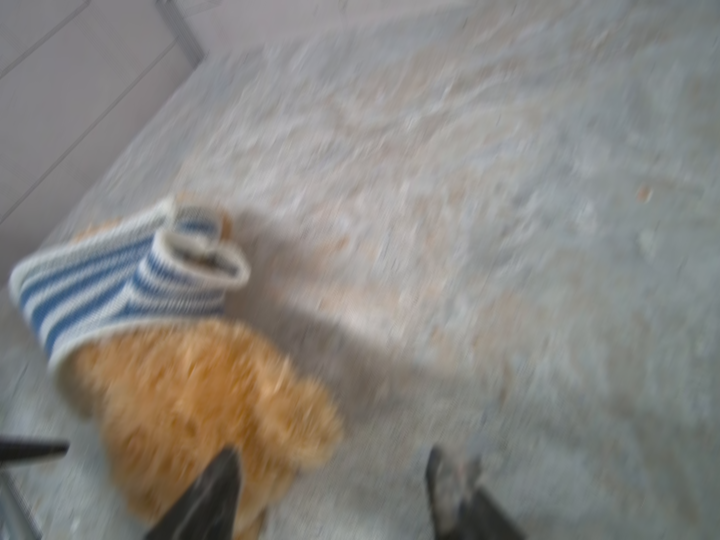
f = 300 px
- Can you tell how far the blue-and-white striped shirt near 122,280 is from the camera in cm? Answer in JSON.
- {"result_cm": 16.3}
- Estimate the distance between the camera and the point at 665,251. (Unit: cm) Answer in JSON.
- {"result_cm": 21.3}
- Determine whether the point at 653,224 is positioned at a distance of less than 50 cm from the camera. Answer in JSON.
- {"result": true}
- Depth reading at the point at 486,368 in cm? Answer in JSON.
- {"result_cm": 20.1}
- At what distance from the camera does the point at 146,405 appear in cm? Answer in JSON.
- {"result_cm": 13.6}
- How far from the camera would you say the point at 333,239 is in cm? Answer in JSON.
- {"result_cm": 29.4}
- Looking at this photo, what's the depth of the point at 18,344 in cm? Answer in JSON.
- {"result_cm": 35.4}
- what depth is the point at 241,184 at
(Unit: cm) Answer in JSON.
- {"result_cm": 38.7}
